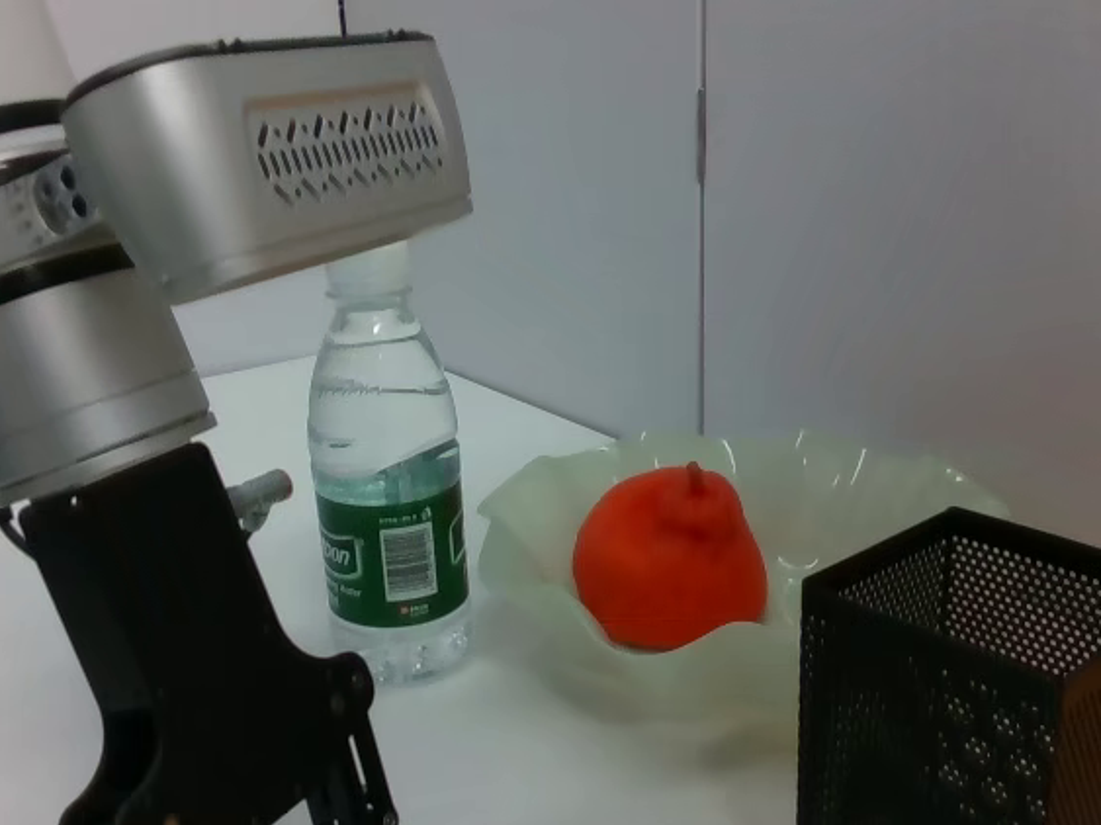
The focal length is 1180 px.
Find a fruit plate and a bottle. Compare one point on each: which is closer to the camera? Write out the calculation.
Fruit plate: at (820, 497), depth ≈ 56.1 cm
Bottle: at (382, 429), depth ≈ 45.1 cm
Depths: 45.1 < 56.1
Closer: bottle
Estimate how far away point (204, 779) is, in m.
0.26
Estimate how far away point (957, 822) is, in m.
0.30
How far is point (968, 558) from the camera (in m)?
0.35
